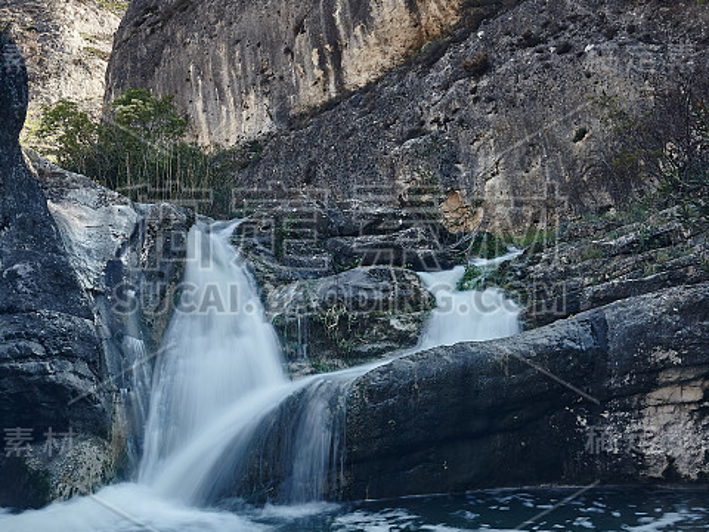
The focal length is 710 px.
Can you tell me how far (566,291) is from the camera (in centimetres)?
999

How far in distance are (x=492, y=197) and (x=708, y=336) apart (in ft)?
31.1

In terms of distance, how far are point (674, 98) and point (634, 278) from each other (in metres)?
5.74

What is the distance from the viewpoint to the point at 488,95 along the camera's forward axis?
1770 centimetres

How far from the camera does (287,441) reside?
7882 mm

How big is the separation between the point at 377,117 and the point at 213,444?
42.8 ft

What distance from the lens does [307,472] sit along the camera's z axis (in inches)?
301

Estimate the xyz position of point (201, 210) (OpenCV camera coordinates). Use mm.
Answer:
(-3112, -1128, 14384)

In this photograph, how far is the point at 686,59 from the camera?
50.4ft

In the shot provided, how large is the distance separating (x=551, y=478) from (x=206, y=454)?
390 centimetres

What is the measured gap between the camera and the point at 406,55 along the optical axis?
68.6 feet

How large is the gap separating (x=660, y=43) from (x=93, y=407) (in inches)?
559

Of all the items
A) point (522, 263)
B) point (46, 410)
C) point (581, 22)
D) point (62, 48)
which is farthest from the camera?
point (62, 48)

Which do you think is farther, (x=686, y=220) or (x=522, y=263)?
(x=522, y=263)

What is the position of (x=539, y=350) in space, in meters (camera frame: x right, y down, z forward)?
(2.03, 0.93, 7.92)

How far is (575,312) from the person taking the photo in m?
9.71

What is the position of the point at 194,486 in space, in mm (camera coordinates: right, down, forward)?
(-1779, 2442, 7911)

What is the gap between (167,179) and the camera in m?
13.8

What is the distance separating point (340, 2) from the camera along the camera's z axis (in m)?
21.8

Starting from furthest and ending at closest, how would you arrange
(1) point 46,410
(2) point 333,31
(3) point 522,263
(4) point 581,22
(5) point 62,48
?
(5) point 62,48, (2) point 333,31, (4) point 581,22, (3) point 522,263, (1) point 46,410

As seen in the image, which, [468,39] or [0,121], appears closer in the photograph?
[0,121]

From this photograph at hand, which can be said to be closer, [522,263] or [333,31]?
[522,263]

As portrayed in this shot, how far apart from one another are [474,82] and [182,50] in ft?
42.2
